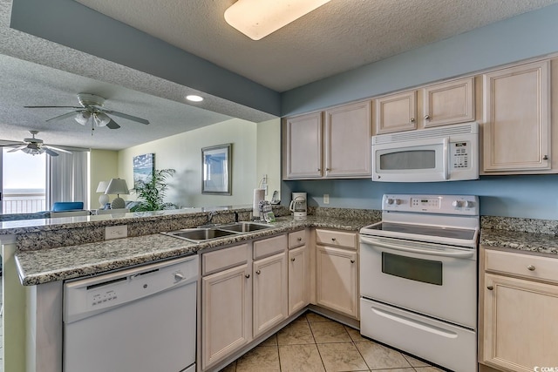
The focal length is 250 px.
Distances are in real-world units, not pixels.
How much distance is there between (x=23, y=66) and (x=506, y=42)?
12.9 ft

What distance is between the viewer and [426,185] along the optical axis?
231 centimetres

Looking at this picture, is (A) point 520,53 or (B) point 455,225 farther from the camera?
(B) point 455,225

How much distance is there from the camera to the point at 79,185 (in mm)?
7035

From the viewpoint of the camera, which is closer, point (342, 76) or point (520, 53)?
point (520, 53)

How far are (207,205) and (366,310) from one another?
11.3ft

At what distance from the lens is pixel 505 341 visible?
61.0 inches

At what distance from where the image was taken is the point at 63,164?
6812mm

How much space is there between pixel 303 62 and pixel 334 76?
0.44m

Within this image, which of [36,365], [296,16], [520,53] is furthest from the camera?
[520,53]

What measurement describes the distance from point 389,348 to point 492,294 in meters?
0.84

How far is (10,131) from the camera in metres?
4.79

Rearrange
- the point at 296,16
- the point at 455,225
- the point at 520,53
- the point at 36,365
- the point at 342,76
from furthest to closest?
the point at 342,76 > the point at 455,225 > the point at 520,53 > the point at 296,16 > the point at 36,365

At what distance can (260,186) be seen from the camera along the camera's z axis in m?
3.22

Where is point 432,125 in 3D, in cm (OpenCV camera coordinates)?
(121, -48, 202)

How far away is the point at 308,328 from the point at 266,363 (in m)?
0.57

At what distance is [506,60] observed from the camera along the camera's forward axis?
68.4 inches

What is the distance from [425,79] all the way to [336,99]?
795mm

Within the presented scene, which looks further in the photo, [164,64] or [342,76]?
[342,76]

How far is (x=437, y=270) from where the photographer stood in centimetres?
176

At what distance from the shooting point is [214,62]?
226 centimetres

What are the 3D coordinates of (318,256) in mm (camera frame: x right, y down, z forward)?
(378, 674, 2432)

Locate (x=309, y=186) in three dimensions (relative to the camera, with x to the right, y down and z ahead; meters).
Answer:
(0.38, 0.01, 3.15)
